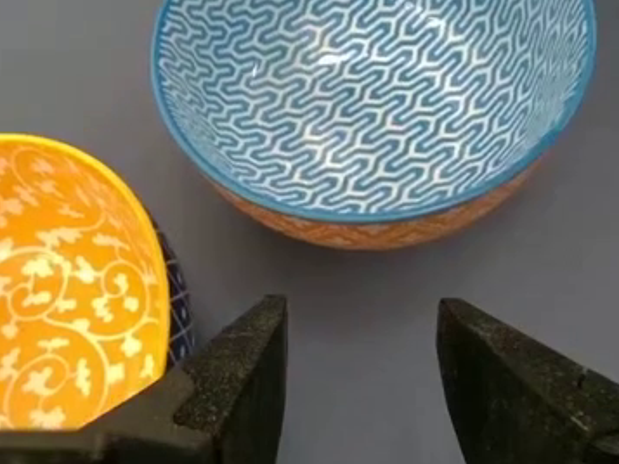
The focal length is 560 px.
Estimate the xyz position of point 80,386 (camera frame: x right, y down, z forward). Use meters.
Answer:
(-0.070, 0.047, 0.171)

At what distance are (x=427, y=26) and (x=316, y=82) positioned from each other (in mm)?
43

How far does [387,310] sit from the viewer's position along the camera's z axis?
0.595 feet

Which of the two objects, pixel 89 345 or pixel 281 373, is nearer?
pixel 281 373

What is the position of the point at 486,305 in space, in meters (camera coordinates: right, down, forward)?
(0.056, 0.023, 0.177)

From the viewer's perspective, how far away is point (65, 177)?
0.157m

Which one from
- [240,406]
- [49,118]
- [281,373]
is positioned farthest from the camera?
[49,118]

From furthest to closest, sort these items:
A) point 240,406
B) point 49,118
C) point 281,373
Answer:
point 49,118, point 281,373, point 240,406

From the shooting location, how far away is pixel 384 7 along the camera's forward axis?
19.6cm

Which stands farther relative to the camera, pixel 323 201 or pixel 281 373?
pixel 323 201

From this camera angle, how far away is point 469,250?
185 millimetres

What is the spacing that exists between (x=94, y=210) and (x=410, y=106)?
107 millimetres

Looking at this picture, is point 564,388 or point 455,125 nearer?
point 564,388

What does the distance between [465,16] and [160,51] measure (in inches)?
3.96

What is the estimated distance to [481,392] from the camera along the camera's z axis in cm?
8.3

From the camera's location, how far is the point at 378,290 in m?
0.184

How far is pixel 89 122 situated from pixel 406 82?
0.424 ft

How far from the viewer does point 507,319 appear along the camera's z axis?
0.175m

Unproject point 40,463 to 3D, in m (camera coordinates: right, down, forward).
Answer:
(-0.017, 0.014, 0.035)

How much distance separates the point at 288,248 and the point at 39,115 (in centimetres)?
12.6

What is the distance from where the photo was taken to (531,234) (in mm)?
185

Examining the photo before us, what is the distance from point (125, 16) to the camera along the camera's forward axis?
25.1 cm

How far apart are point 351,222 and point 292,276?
6.3 centimetres
